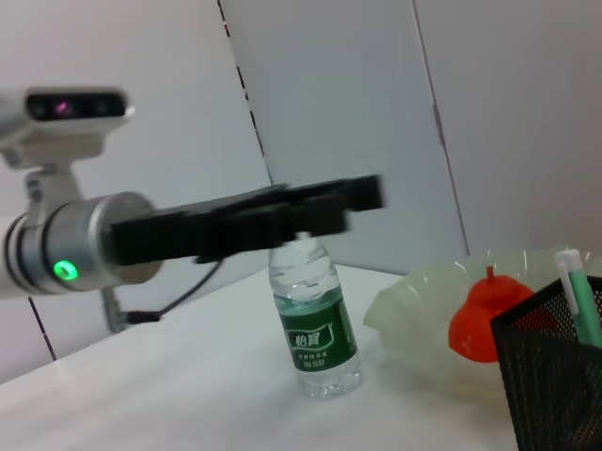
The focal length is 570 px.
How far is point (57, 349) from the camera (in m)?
0.82
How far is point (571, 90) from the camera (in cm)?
48.4
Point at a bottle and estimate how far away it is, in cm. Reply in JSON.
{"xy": [304, 277], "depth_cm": 48.2}
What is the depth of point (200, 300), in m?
0.91
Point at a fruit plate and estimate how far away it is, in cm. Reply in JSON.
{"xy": [412, 312], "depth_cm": 55.1}
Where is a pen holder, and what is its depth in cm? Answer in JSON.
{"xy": [550, 371], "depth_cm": 29.0}
